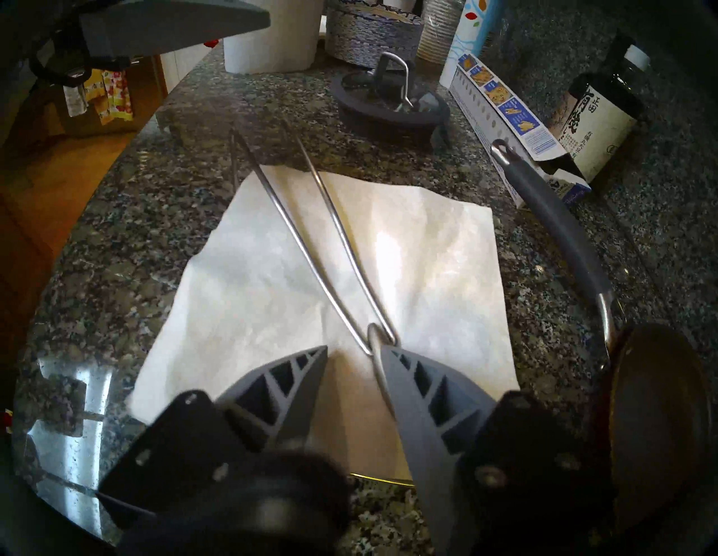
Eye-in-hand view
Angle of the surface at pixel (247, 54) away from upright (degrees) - 0 deg
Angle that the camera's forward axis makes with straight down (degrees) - 35 deg
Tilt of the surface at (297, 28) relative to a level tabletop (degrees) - 89 deg
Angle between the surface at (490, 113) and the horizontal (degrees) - 82 deg
